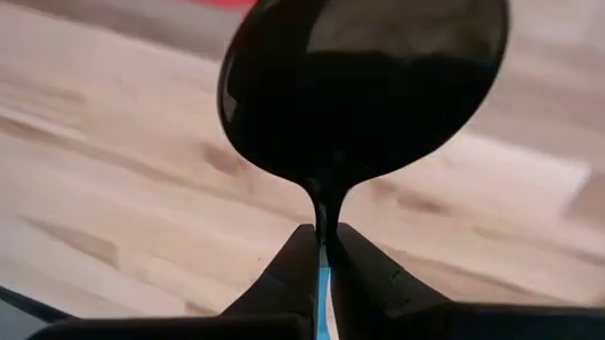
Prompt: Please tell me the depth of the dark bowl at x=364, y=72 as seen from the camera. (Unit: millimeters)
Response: 86 millimeters, roughly.

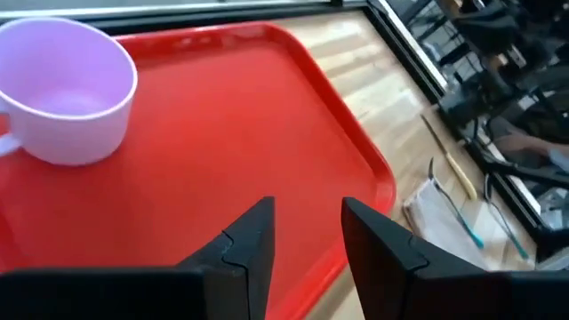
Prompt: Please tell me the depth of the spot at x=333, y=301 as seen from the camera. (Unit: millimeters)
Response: 338 millimeters, roughly.

